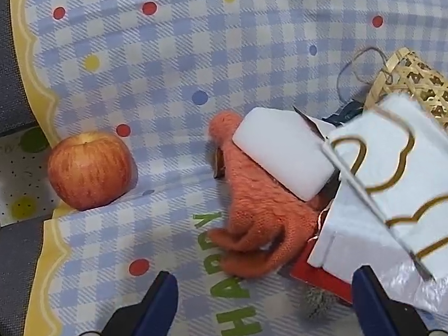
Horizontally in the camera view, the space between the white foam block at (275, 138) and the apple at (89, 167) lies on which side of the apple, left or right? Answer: right
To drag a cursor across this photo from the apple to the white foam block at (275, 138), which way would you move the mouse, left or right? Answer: right
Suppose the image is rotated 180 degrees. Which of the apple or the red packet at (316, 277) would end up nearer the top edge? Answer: the red packet
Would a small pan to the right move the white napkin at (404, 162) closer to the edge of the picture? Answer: no
